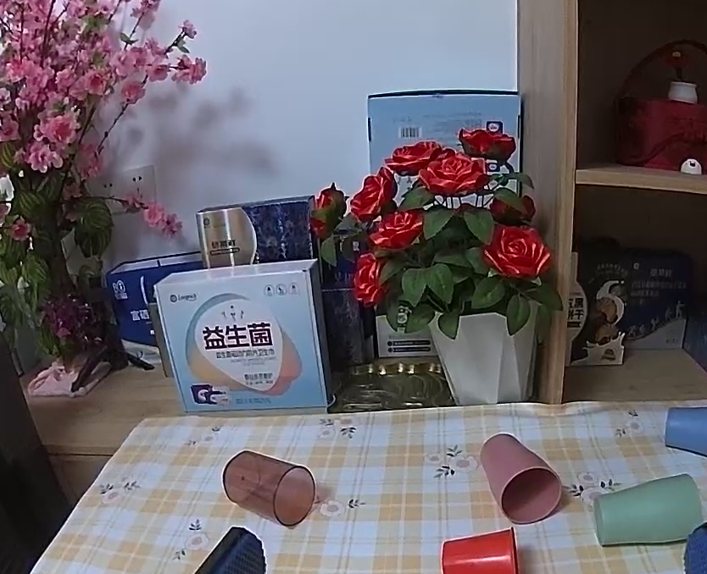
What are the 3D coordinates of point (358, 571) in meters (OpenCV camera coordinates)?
(-0.005, 0.279, 0.466)

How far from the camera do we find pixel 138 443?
2.474 ft

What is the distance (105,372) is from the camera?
3.609 feet

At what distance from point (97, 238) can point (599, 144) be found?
42.55 inches

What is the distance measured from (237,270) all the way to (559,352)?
0.516 metres

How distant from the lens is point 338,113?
998 millimetres

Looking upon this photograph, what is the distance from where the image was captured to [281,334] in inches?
32.64

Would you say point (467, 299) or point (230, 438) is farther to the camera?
point (230, 438)

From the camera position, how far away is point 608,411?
0.676m

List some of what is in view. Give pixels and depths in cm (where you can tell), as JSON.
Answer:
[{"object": "red cup", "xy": [481, 562], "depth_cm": 39.6}, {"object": "blue cup", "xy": [704, 433], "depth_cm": 53.5}, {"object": "brown cup", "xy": [268, 486], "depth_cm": 52.8}, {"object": "pink cup", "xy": [520, 477]}, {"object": "green cup", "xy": [647, 511], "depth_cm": 41.4}]

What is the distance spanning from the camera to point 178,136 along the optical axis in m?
1.063

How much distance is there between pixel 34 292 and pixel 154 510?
684 millimetres

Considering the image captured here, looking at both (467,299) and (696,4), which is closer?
(467,299)

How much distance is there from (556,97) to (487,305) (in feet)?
0.953

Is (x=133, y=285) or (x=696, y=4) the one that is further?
(x=133, y=285)

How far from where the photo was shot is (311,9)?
94.8cm

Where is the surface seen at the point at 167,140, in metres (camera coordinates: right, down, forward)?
(-0.416, -0.328, 1.068)

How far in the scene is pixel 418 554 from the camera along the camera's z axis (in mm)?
478
